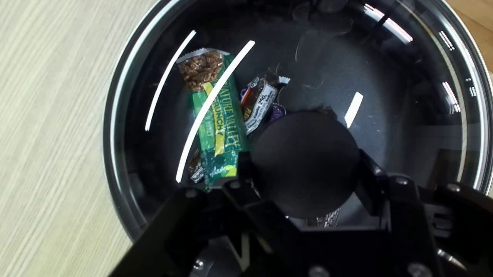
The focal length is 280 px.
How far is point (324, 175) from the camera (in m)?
0.14
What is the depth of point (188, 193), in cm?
11.4
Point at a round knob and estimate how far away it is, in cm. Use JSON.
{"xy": [304, 163], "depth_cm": 14.6}
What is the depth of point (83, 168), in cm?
29.3
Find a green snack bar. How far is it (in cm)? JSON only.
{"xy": [222, 115], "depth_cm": 23.2}
